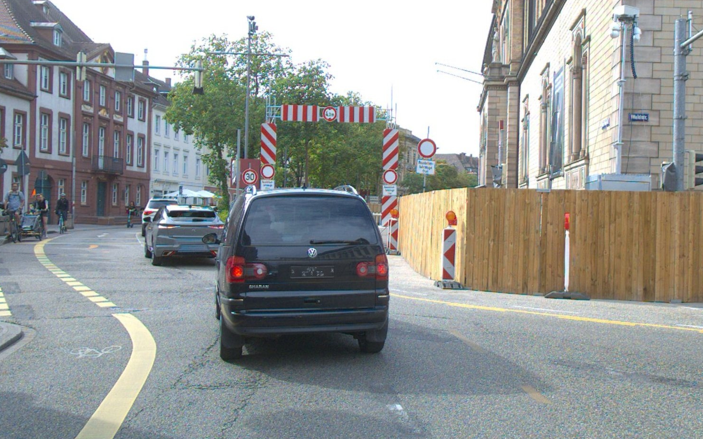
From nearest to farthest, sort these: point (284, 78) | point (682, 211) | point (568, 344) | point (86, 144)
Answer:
point (568, 344) → point (682, 211) → point (284, 78) → point (86, 144)

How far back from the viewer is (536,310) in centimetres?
1184

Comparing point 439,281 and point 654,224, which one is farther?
point 439,281

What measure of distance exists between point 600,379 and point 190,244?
13.0 meters

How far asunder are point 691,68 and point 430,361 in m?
14.6

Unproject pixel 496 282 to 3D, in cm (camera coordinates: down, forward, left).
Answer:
(121, 1535, -292)

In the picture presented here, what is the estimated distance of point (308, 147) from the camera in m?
54.6

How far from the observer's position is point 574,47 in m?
26.1

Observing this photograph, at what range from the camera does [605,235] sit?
14.5 m

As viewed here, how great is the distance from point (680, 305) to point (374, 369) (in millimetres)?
8092

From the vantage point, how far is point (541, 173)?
3494 cm

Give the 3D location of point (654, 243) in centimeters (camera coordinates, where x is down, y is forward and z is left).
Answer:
(44, 1428, -576)

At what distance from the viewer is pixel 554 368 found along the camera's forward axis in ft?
24.9

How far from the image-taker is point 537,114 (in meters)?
37.5

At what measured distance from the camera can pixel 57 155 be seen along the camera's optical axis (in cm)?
5371

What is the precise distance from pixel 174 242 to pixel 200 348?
9.97 m

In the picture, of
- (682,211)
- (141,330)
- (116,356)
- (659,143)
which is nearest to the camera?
(116,356)

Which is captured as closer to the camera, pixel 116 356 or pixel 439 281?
pixel 116 356

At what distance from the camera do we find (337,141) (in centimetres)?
5543

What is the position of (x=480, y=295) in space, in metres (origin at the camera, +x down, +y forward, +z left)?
(1.38, 14.51, -2.46)

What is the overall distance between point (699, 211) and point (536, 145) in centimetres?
2361

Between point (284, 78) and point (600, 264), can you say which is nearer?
point (600, 264)

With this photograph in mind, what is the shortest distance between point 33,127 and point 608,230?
44589mm
